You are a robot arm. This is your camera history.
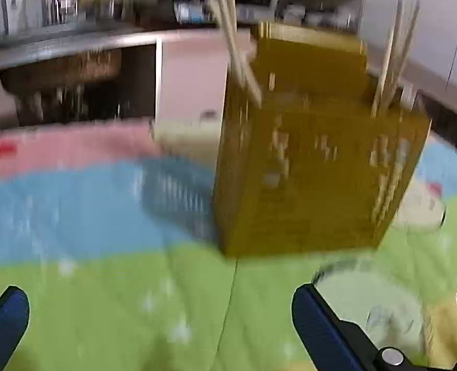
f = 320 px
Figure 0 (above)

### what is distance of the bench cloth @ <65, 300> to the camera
187 mm

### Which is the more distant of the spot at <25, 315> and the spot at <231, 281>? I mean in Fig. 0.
The spot at <231, 281>

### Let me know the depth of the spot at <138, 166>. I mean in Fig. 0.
313 mm

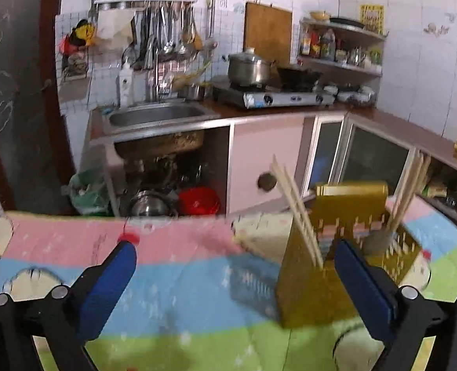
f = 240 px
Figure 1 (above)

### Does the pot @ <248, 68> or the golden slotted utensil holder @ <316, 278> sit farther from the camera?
The pot

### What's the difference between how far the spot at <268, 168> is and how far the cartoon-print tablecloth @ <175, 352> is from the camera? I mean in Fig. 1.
1186 mm

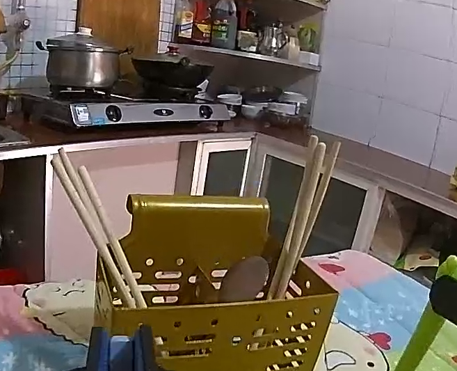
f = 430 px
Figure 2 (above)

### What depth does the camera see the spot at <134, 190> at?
1393 mm

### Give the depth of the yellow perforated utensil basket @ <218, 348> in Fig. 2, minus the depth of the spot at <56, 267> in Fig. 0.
41 mm

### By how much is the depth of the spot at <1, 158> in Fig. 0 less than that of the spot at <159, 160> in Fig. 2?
1151 mm

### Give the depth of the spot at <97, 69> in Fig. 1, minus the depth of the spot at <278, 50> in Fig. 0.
879 mm

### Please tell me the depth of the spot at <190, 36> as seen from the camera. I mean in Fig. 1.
1229 mm

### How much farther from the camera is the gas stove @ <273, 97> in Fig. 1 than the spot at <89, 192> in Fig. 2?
931 mm

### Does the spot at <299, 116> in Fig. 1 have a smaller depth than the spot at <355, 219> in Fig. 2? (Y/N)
Y

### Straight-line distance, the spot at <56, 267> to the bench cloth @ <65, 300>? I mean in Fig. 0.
31 mm

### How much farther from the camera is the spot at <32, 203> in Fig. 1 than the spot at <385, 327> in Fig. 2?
776 mm

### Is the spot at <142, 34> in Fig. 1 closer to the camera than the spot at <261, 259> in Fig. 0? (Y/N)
N

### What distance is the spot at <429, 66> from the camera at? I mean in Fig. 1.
1190 mm

